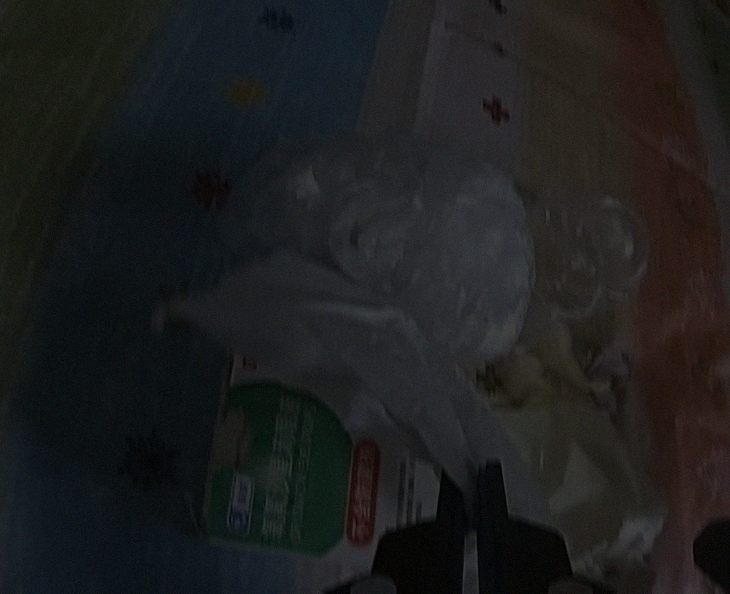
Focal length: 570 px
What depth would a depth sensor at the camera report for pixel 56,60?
22.8 centimetres
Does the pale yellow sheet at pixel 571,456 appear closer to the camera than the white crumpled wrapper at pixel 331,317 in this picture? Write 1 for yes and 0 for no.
0
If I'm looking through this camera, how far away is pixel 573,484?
20.7 centimetres
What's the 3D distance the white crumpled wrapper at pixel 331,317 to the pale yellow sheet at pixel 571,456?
12.5 centimetres
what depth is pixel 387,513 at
18.8 centimetres
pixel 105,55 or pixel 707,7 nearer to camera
pixel 105,55
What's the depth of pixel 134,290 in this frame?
21.0 centimetres
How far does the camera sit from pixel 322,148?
21.0 centimetres
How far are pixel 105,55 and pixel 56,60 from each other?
2.5 centimetres
